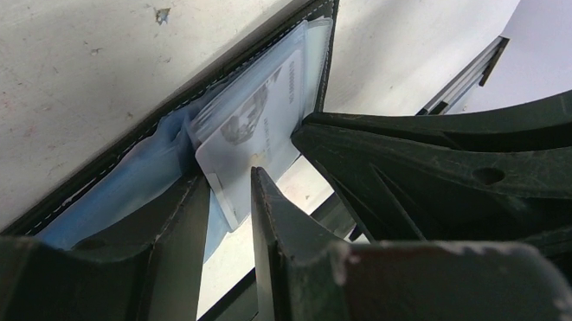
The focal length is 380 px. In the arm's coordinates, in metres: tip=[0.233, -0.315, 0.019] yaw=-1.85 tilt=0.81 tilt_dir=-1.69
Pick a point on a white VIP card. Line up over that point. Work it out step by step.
White VIP card: pixel (261, 125)
Spot straight below the gripper: (224, 169)
Offset right in the picture: about 0.023 m
Offset up in the picture: about 0.008 m
Picture right, in the arm's axes = (cos(yaw), sin(yaw)) = (cos(-1.85), sin(-1.85)) = (-0.276, -0.961)
Picture up, in the arm's axes = (-sin(yaw), cos(yaw)) = (0.961, -0.276)
Move = offset right * picture right + offset up * picture up = 0.023 * (-0.276, -0.961) + 0.008 * (0.961, -0.276) = (0.001, -0.024) m
Goal = tip + move = (0.233, -0.315) + (0.001, -0.024) = (0.234, -0.339) m
Distance to move = sqrt(0.001^2 + (-0.024)^2) = 0.024 m
Lined up already (within 0.02 m)? 0.024 >= 0.02, so no
